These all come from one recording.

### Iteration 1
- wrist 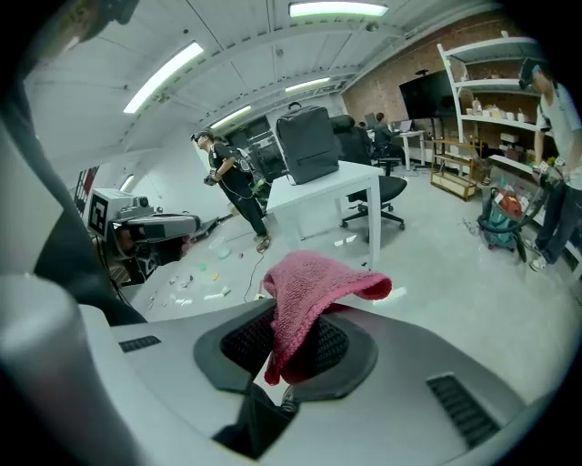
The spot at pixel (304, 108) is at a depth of 0.60m.
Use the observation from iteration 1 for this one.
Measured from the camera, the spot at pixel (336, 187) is 0.61m away.

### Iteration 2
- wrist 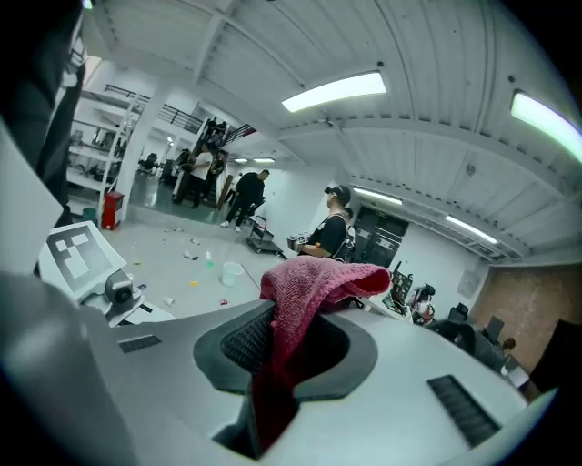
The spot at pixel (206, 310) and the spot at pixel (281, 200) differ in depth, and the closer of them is the spot at pixel (206, 310).
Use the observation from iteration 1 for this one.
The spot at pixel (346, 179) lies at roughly 0.61m from the camera.
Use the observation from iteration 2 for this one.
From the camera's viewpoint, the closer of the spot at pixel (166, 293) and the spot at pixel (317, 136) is the spot at pixel (166, 293).
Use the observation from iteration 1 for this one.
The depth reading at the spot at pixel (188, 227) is 0.18m.
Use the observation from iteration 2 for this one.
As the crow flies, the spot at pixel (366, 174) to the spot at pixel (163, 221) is 4.74m.
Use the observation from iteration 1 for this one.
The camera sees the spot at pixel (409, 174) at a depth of 2.06m.
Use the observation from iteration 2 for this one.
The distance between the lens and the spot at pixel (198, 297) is 1.33m.
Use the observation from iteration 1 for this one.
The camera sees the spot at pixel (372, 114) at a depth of 2.64m.
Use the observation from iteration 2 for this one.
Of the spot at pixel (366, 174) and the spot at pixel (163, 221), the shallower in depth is the spot at pixel (163, 221).
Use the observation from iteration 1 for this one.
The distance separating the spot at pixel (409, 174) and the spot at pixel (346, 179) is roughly 2.70m.
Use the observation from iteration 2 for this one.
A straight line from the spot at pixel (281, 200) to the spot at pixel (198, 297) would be 3.61m long.
